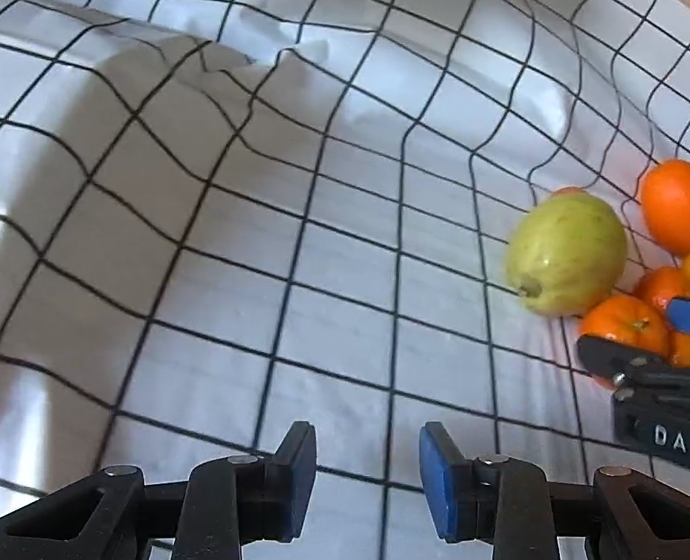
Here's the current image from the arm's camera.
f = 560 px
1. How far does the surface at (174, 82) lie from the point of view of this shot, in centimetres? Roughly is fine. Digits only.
23
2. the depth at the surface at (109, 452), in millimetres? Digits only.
155
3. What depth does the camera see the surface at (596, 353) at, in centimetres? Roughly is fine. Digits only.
22
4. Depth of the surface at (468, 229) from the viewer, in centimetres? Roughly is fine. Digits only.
30
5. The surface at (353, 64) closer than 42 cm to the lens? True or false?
True.
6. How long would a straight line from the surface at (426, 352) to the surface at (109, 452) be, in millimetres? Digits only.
132
